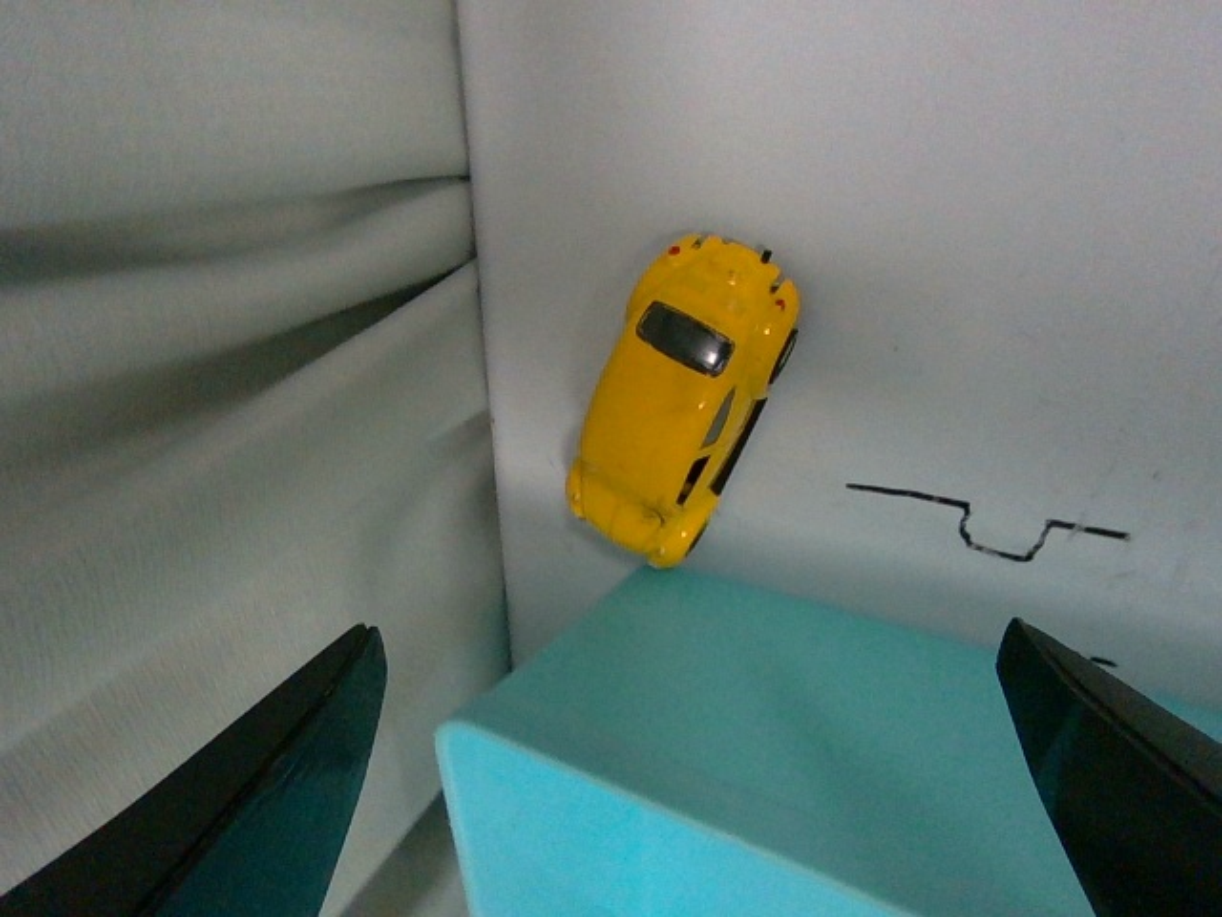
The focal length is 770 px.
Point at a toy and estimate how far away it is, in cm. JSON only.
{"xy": [686, 396], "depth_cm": 20.4}
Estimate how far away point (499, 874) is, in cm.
22.9
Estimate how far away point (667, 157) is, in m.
0.219
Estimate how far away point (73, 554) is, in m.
0.141
